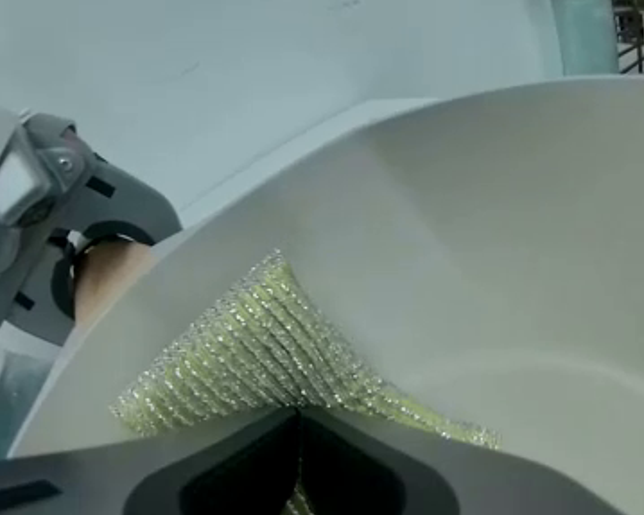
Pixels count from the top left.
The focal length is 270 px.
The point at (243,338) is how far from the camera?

10.9 cm.

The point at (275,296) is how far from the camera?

11.5 cm.

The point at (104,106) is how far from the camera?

41.3 cm.

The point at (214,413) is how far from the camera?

10.2 cm.

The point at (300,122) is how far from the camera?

58.3 cm.

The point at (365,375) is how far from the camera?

11.4 cm.

